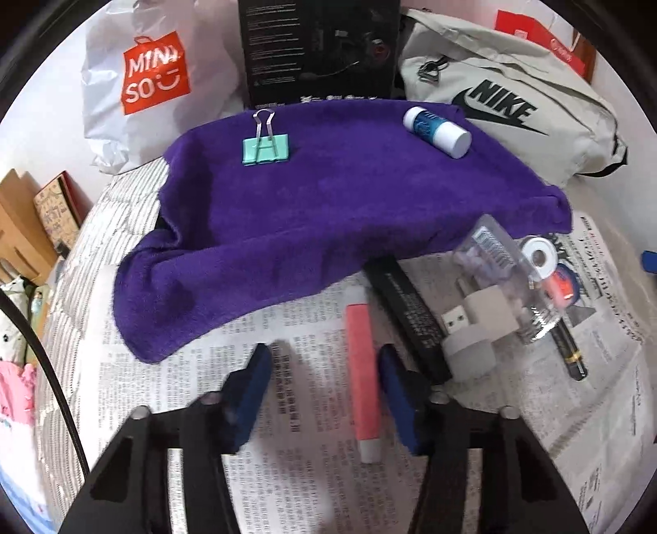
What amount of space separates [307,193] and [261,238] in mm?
84

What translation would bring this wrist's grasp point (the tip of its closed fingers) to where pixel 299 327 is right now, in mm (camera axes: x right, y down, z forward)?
(-13, -12, 4)

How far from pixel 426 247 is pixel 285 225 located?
9.4cm

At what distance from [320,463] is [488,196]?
0.248m

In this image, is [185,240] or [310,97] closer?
[185,240]

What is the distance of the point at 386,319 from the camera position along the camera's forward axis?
136mm

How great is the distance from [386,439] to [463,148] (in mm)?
278

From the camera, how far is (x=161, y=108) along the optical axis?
0.187 meters

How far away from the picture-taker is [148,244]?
0.116 m

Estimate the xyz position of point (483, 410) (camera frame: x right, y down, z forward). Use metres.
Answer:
(0.086, 0.067, 0.104)

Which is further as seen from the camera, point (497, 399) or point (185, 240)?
point (185, 240)

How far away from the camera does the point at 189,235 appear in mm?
144

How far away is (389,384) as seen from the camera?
0.317 feet

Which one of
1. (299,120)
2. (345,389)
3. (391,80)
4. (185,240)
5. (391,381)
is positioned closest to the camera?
(391,381)

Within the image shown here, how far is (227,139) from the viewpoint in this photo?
0.724 feet

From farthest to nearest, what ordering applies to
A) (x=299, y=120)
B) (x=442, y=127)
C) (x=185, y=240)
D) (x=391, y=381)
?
(x=299, y=120), (x=442, y=127), (x=185, y=240), (x=391, y=381)

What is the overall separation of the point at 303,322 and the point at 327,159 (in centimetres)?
15.7

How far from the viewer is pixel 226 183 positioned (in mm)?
196

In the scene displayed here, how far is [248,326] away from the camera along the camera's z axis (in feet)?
0.440

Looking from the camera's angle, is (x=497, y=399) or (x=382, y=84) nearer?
(x=497, y=399)

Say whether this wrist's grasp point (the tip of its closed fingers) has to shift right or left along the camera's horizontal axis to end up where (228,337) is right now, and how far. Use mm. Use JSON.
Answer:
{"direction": "left", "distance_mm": 53}

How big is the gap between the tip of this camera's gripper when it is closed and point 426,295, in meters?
0.069

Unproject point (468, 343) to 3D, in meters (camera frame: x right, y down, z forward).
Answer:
(0.064, 0.026, 0.097)

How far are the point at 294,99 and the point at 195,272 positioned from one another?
1.019 feet

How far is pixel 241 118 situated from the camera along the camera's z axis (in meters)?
0.220

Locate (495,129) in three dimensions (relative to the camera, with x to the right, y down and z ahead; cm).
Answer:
(23.6, -21.5, 23.8)

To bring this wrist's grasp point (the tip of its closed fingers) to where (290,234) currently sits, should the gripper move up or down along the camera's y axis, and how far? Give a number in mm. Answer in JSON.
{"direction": "up", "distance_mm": 59}
